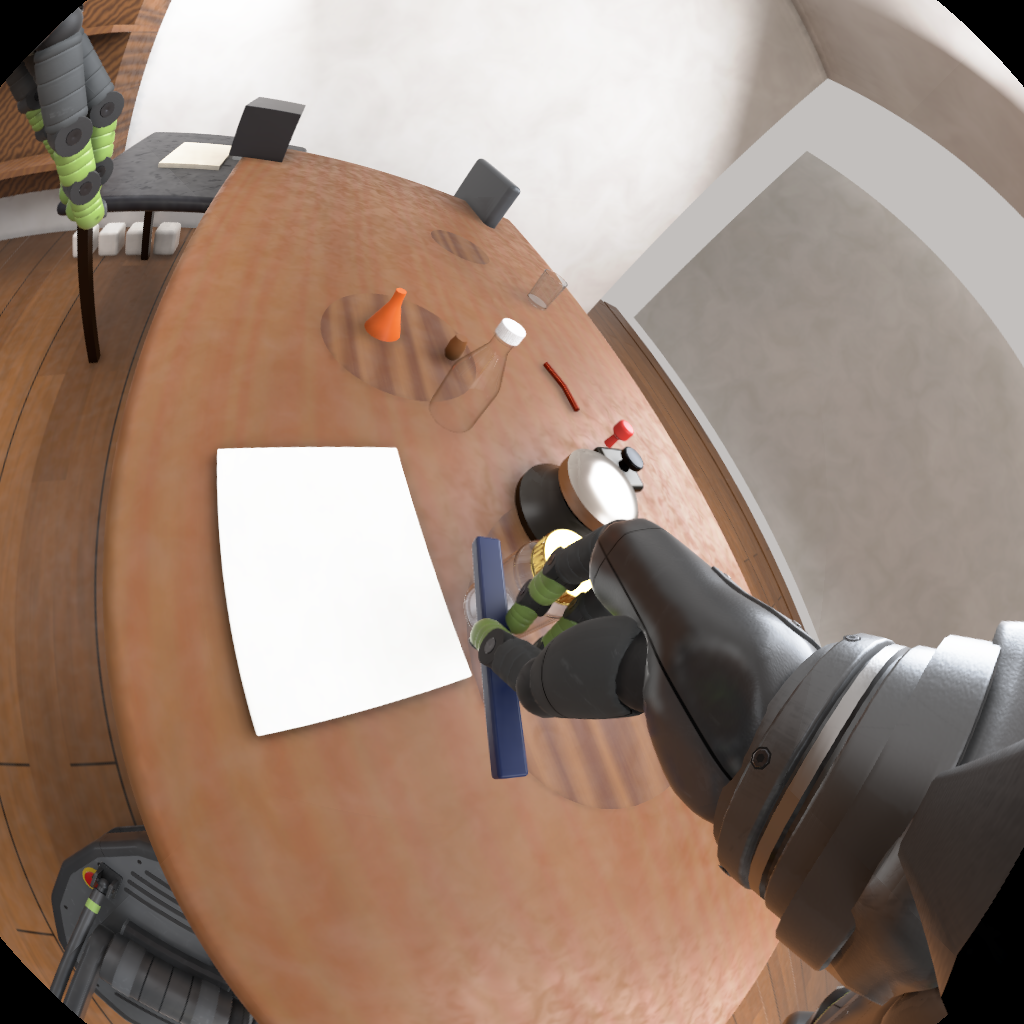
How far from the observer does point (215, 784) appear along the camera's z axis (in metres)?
0.187

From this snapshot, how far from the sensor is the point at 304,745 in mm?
245

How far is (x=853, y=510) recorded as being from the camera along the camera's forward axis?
2882 millimetres

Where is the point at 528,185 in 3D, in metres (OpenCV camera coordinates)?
(0.103, -2.034, 1.921)

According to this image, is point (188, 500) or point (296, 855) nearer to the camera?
point (296, 855)

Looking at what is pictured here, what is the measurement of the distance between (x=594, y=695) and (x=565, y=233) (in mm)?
3053

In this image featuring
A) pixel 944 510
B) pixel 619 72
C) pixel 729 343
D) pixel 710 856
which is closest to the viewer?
pixel 710 856

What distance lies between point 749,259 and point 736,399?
5.614 ft

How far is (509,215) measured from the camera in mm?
2101

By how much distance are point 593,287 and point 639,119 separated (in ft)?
4.922

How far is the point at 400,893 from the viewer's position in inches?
8.28

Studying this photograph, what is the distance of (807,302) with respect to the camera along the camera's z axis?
2.969 meters

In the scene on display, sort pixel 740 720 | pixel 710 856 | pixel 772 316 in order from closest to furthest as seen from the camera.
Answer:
1. pixel 740 720
2. pixel 710 856
3. pixel 772 316

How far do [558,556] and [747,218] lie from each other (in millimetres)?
5368

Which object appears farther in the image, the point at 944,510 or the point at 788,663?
the point at 944,510

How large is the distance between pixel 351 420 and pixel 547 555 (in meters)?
0.283

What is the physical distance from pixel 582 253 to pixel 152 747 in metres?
3.297

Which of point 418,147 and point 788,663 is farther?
point 418,147

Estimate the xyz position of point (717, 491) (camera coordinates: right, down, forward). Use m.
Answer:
(1.724, -0.172, 3.064)

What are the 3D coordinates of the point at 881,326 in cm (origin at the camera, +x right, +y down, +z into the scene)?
(357.6, -179.5, 240.1)

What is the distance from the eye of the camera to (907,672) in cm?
3.7

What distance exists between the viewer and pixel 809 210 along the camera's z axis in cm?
263.8

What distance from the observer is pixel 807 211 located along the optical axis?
8.729 ft
